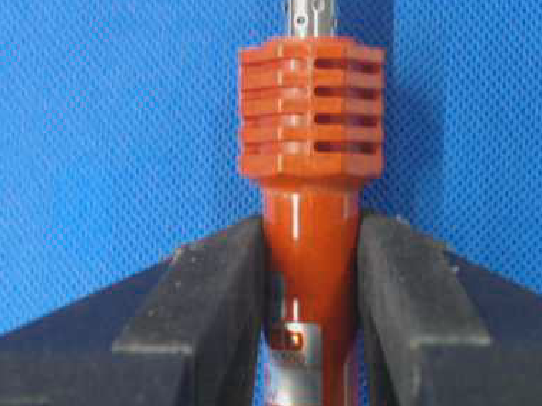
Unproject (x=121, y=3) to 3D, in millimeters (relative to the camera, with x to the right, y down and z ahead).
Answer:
(-25, -33, 155)

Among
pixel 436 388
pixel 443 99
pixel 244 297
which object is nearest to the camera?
pixel 436 388

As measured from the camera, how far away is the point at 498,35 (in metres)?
0.152

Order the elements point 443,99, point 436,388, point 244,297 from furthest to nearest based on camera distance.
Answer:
point 443,99
point 244,297
point 436,388

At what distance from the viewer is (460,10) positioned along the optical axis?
0.152 m

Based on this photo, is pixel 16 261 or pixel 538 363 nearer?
pixel 538 363

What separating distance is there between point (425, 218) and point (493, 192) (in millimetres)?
13

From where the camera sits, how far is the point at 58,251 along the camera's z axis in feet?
0.514

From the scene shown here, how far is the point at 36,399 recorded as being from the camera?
78 millimetres

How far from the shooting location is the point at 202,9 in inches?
6.06

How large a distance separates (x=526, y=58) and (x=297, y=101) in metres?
0.039

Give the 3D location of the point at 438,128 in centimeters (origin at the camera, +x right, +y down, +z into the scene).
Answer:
(2.8, -1.2, 15.3)

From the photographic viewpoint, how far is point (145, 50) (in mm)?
155

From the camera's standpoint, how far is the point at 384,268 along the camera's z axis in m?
0.118

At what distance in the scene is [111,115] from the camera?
155mm

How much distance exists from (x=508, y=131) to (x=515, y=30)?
0.017 meters

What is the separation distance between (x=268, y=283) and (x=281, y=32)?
4.1 centimetres

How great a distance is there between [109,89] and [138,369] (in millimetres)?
82

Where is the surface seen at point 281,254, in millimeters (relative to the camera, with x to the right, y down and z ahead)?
(2, 8, 149)

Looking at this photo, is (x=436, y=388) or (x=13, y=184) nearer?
(x=436, y=388)

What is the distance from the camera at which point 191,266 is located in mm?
117

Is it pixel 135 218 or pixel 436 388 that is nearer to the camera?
pixel 436 388

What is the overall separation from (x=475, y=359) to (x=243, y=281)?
0.151 feet
